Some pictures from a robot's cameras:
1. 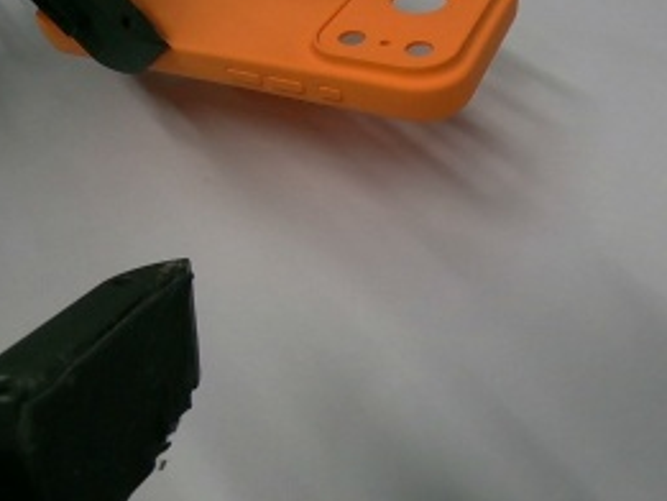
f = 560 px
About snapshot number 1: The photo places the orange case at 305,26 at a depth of 6.5 inches.
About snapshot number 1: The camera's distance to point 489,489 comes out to 5.1 inches.
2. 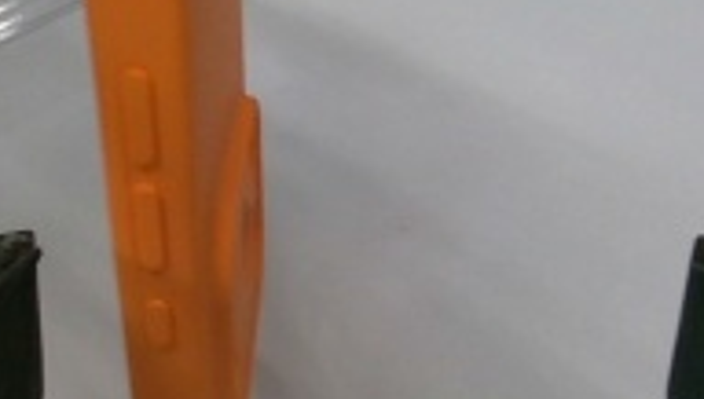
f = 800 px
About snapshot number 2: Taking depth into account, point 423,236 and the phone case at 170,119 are 5.3 inches apart.
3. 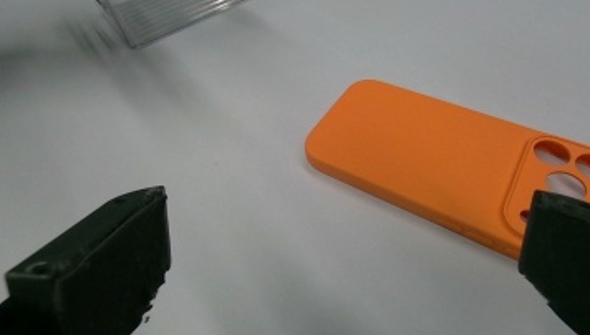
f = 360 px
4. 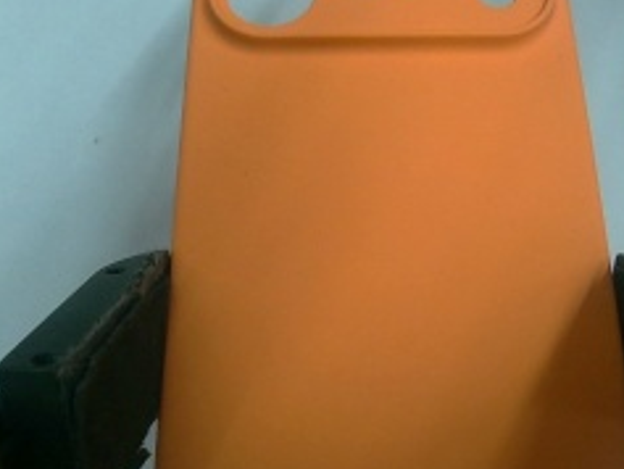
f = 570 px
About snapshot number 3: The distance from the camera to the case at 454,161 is 7.1 inches.
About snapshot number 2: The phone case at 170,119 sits 3.5 inches from the camera.
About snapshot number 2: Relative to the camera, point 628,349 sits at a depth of 7.7 inches.
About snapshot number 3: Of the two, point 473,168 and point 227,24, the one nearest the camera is point 473,168.
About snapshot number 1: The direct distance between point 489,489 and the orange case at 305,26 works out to 5.4 inches.
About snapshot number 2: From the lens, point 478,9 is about 11.8 inches away.
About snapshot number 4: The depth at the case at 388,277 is 3.3 inches.
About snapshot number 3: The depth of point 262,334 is 6.0 inches.
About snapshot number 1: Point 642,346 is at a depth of 5.6 inches.
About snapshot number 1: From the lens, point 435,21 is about 6.0 inches away.
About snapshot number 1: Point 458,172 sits 7.6 inches from the camera.
